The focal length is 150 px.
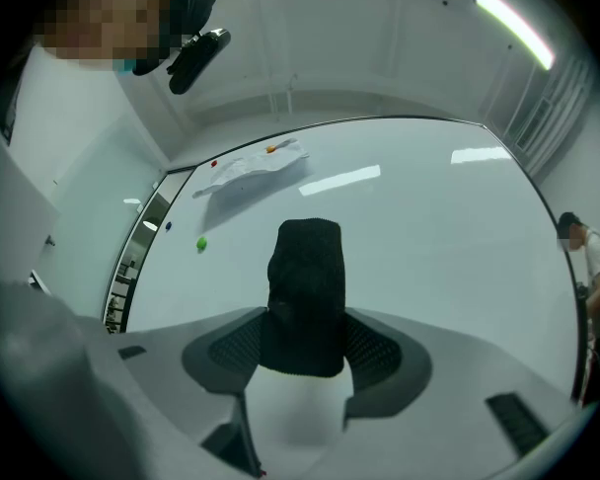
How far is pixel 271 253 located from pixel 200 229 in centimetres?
23.5

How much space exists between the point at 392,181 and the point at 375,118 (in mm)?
309

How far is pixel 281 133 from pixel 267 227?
1.295ft

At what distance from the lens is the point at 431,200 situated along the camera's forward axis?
7.15 inches

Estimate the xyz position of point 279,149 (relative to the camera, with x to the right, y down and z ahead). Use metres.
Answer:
(-0.060, -0.263, 0.389)

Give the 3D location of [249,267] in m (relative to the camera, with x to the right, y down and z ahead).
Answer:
(-0.083, 0.045, 0.235)

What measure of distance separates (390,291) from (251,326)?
0.501ft

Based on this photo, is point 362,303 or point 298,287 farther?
point 362,303

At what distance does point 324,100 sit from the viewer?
136.9cm

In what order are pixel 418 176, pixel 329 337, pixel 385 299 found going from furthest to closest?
pixel 418 176
pixel 385 299
pixel 329 337

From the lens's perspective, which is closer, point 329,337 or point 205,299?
point 329,337

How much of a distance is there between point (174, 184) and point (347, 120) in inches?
82.27

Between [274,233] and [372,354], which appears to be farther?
[274,233]

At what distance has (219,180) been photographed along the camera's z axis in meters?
0.395

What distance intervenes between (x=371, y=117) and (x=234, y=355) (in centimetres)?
59.3

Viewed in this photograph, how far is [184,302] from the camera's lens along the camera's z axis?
246 millimetres

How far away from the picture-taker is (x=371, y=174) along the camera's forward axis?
244mm

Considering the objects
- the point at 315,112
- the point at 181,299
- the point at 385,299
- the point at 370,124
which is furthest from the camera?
the point at 315,112

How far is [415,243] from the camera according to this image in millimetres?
166

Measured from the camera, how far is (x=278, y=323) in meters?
0.097

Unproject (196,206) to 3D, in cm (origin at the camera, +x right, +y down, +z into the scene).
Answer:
(-31.5, -10.0, 39.6)

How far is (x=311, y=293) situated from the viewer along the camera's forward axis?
9.6 cm

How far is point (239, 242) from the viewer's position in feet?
0.880
